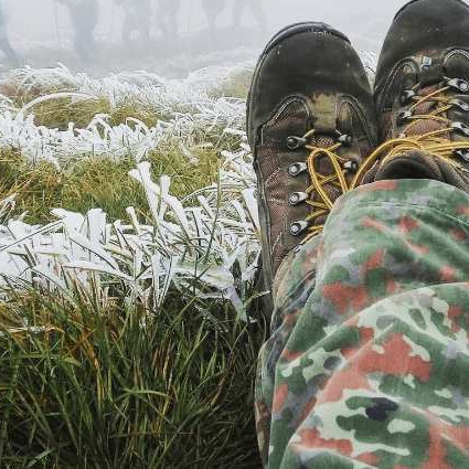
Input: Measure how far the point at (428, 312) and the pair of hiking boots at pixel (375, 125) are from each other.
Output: around 29.8 cm
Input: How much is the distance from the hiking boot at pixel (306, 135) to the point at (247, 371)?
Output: around 22.0 cm
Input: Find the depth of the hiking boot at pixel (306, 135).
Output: around 54.6 cm
